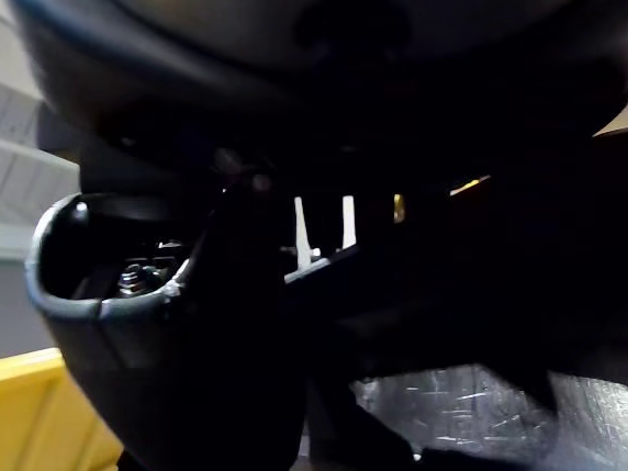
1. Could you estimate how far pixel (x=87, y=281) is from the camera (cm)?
6.1
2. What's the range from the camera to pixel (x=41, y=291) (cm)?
5.8
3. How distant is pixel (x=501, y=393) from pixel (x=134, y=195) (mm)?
112
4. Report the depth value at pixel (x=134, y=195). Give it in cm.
6.8
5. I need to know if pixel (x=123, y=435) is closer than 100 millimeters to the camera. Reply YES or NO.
YES.
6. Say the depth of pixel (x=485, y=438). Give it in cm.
8.7
